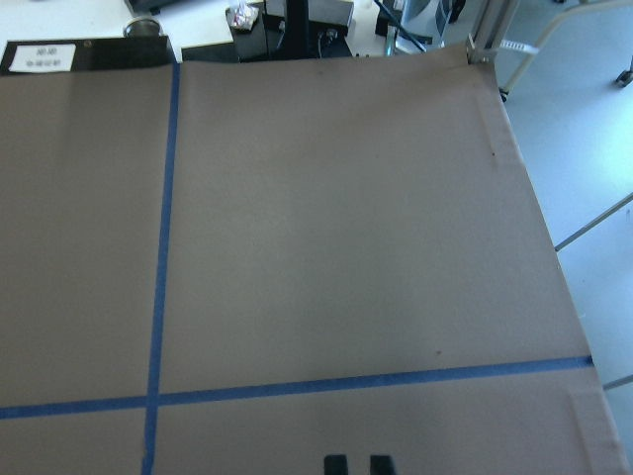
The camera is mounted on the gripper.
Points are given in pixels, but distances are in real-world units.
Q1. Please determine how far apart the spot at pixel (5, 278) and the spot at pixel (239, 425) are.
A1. 275 mm

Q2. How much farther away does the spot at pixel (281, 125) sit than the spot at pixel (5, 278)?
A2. 93 mm

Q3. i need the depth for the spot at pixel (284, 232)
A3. 478 mm

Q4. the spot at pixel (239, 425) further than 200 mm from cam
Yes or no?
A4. yes

